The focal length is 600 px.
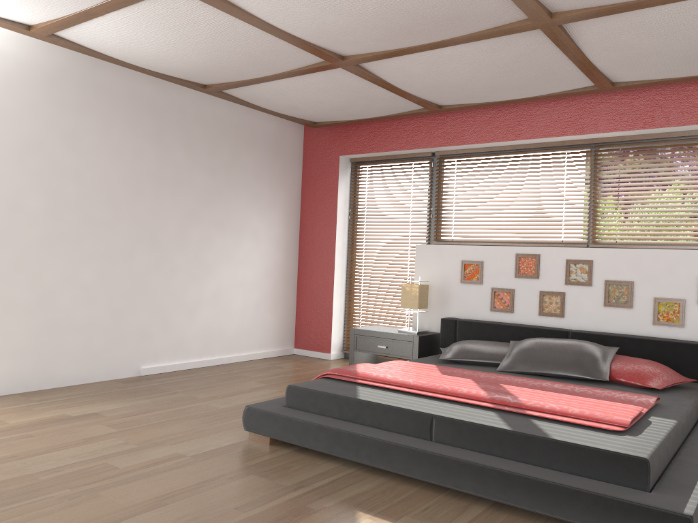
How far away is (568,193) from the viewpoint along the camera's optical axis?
16.7ft

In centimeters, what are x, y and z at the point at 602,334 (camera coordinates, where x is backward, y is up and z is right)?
(-439, -53, 184)

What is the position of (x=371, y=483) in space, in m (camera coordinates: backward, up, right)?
(-2.76, -1.01, 0.10)

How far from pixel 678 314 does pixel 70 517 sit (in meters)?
3.96

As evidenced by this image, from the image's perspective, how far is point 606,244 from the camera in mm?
4861

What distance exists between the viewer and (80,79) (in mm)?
4471

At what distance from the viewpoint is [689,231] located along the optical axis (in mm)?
4543

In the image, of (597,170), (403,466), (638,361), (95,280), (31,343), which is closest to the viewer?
(403,466)

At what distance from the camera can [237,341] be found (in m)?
5.83

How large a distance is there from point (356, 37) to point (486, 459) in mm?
2450

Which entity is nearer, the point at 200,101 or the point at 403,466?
the point at 403,466

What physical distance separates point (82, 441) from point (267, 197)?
3.37 m

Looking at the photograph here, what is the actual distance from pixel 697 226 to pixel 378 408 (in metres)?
3.05

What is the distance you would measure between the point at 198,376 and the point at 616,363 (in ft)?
10.5

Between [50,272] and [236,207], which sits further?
[236,207]

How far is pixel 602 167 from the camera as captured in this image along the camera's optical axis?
4879 millimetres

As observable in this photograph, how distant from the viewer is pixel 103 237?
4657mm

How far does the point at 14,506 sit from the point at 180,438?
1031 millimetres

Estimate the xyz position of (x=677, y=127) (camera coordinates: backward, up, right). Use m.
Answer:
(-4.41, 0.98, 2.40)

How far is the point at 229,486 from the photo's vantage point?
2.64 m

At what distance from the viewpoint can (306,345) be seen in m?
6.41

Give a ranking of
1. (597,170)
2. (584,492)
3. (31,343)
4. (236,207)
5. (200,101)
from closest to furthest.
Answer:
(584,492), (31,343), (597,170), (200,101), (236,207)

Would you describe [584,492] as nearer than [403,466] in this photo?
Yes
